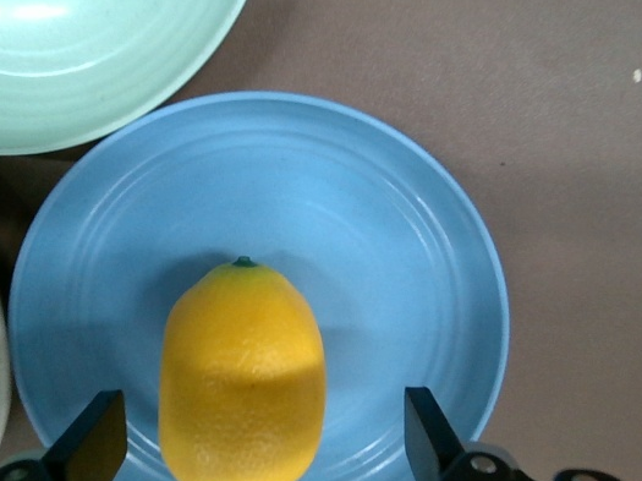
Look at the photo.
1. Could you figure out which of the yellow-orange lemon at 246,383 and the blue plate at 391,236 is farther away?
The blue plate, it's more distant.
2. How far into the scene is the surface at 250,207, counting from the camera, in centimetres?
Maybe 19.0 cm.
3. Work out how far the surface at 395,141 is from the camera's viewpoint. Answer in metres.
0.171 m.
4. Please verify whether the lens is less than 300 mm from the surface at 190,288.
yep
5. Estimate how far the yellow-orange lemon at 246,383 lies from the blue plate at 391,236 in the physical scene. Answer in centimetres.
The distance is about 8.2 cm.
